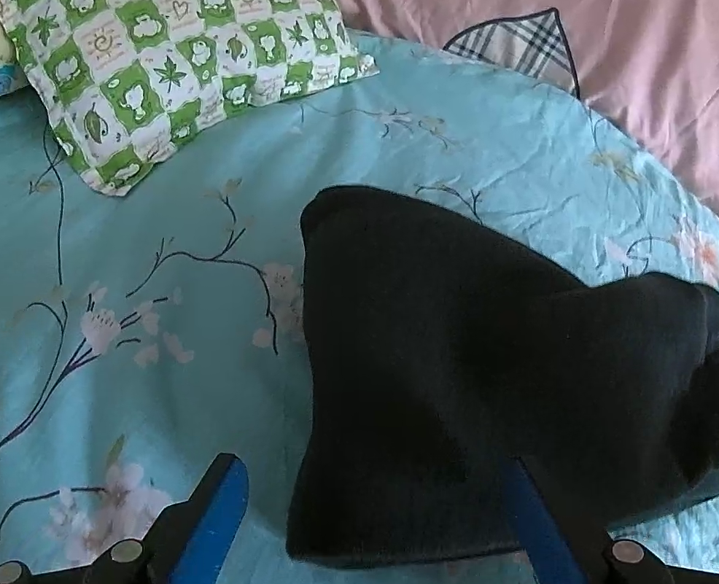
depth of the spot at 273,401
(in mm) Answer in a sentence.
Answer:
Measured from the camera, the spot at 273,401 is 193 millimeters away.
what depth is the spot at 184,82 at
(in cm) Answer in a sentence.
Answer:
The spot at 184,82 is at a depth of 30.5 centimeters.
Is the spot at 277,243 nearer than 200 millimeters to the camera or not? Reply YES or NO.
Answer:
NO.
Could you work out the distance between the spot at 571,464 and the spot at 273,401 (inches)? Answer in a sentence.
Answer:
The real-world distance between the spot at 571,464 and the spot at 273,401 is approximately 5.0 inches.
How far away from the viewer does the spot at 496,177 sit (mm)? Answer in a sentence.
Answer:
The spot at 496,177 lies at roughly 378 millimeters from the camera.
